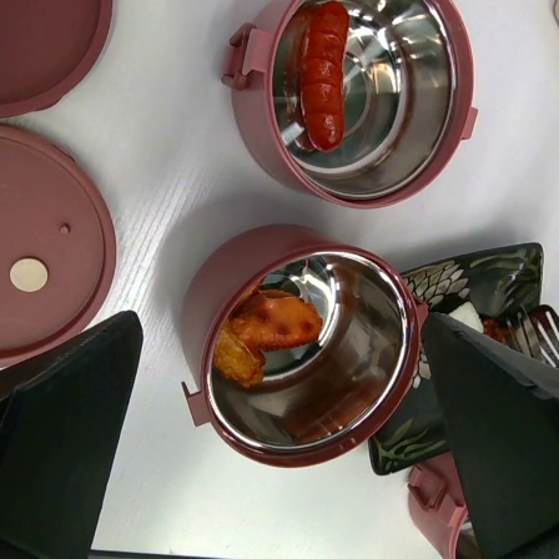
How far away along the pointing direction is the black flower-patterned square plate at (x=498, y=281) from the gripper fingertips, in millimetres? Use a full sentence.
To be level with the black flower-patterned square plate at (x=498, y=281), the gripper must still advance 192 millimetres.
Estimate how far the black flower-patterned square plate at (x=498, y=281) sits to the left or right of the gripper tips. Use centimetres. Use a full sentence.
Taken left-right from the claw, the black flower-patterned square plate at (x=498, y=281) is located 18.8 centimetres right.
